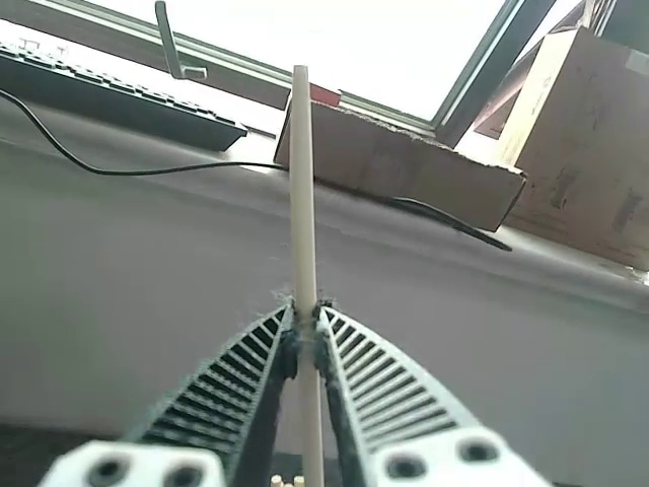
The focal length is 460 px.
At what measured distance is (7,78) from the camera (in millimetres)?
273

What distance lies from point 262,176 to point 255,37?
409 millimetres

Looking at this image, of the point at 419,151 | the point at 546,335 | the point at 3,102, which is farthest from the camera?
the point at 546,335

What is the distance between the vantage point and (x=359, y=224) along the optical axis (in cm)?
35.8

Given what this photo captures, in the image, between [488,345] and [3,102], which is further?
[488,345]

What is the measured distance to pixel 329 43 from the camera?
0.66 meters

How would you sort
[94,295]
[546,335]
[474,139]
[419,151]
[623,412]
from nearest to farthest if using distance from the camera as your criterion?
[419,151] < [94,295] < [546,335] < [623,412] < [474,139]

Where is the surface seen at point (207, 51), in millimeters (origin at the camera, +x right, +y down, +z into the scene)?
(-162, -268, 639)

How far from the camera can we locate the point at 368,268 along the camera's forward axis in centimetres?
39.3

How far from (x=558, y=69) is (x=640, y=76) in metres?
0.07

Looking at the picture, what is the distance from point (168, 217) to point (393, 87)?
0.49m

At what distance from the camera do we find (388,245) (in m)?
0.38

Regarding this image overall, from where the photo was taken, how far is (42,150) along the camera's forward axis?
31.6 cm

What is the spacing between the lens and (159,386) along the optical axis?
1.300 ft

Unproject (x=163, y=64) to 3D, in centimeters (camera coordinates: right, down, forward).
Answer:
(-21.6, -24.2, 62.0)

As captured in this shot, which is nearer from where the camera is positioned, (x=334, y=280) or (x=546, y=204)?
(x=334, y=280)

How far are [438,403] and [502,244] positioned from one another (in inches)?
11.98

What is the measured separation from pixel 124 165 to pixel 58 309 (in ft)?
0.46

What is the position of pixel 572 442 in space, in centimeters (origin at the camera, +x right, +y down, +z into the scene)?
(28.0, 22.4, 51.8)

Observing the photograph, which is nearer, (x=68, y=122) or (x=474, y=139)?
(x=68, y=122)

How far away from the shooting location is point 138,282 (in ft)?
1.19

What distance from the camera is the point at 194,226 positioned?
0.35m

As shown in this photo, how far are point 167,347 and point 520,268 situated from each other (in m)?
0.30
